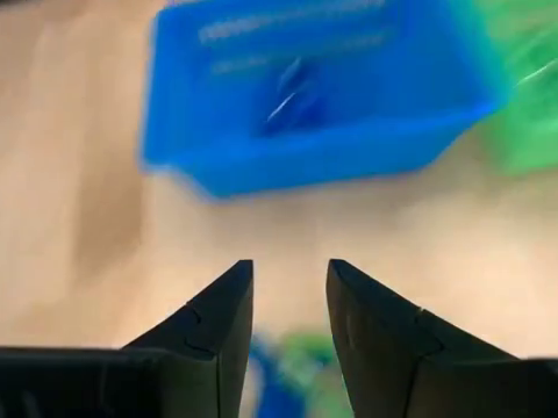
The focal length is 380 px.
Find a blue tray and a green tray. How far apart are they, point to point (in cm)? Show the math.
Blue tray: pixel (312, 92), depth ≈ 23.8 cm
Green tray: pixel (555, 128), depth ≈ 14.4 cm
Difference across the image ≈ 9.0 cm
Depth difference = 23.8 − 14.4 = 9.4 cm
Total distance = √(difference across the image² + depth difference²) = √(9.0² + 9.4²) = 13.0 cm
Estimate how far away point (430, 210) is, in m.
0.194
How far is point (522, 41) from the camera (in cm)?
22.2
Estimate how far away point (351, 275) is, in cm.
9.3
